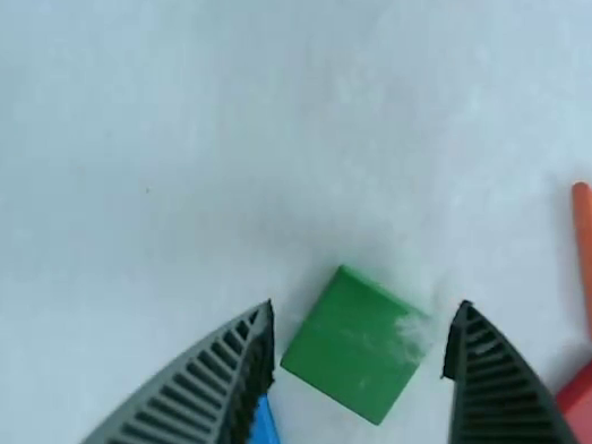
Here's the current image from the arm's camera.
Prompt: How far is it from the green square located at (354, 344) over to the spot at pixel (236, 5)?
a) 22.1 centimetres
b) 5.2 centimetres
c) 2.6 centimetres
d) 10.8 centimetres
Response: d) 10.8 centimetres

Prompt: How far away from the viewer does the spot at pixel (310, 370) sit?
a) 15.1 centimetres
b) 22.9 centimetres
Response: a) 15.1 centimetres

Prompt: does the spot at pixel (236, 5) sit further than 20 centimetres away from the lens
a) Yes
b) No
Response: b) No

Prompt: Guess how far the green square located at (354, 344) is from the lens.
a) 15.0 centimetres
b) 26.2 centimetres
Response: a) 15.0 centimetres

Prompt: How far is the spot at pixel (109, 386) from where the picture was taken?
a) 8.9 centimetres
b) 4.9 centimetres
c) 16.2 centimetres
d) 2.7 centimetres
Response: c) 16.2 centimetres

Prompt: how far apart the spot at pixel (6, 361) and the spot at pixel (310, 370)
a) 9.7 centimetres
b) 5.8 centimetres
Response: a) 9.7 centimetres

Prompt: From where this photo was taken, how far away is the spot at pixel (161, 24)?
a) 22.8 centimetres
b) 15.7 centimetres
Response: b) 15.7 centimetres

